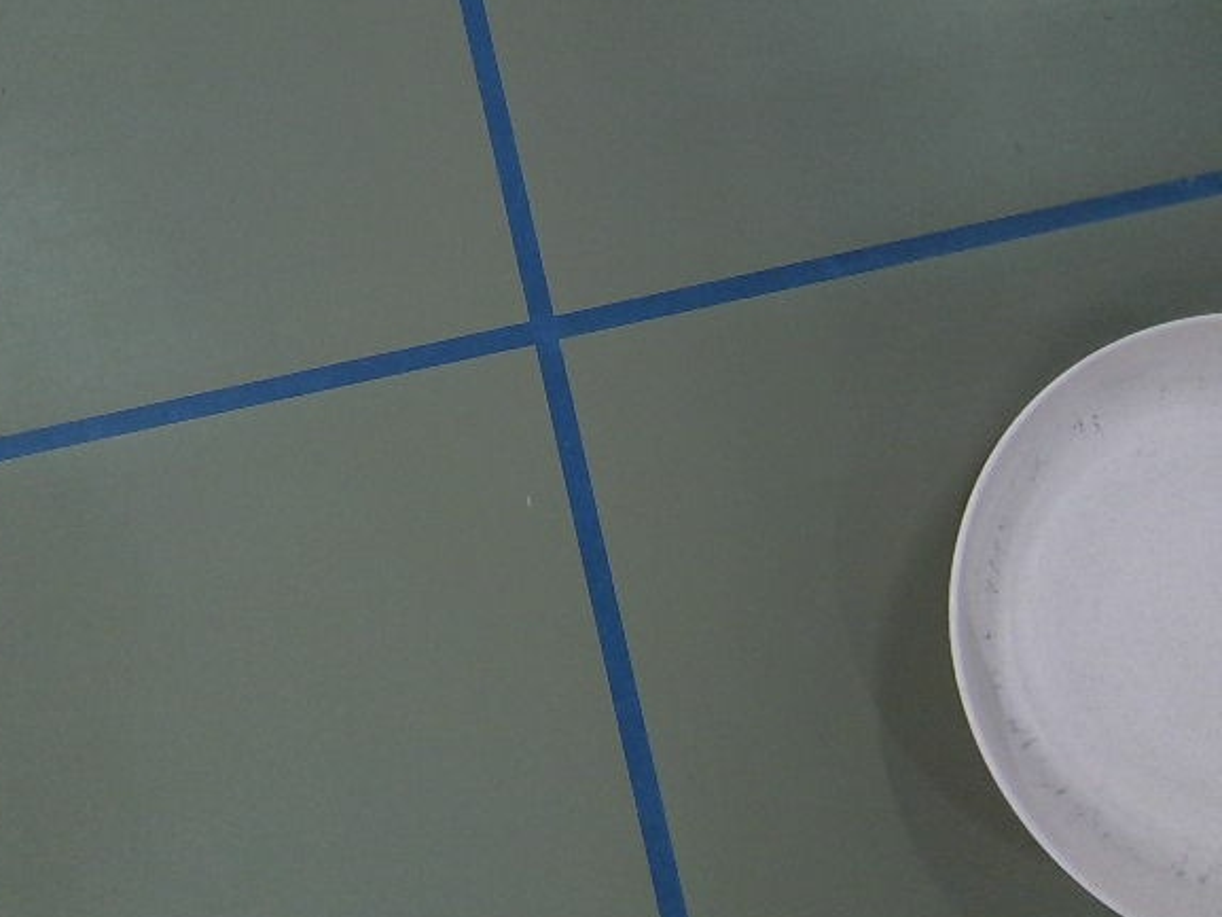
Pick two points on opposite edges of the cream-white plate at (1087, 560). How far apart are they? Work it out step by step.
Physical size ≈ 18.2 cm
Edge pixels: (1086, 358), (1086, 888)
Apparent size = 888 - 358 = 530 px
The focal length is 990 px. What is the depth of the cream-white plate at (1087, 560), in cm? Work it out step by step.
Depth = focal length * physical size / apparent size = 990 * 18.2 / 530 = 34.0 cm
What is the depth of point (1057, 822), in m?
0.34
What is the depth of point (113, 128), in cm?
41.8
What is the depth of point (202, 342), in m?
0.40
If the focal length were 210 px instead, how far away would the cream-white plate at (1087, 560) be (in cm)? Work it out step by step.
Depth = focal length * physical size / apparent size = 210 * 18.2 / 530 = 7.2 cm
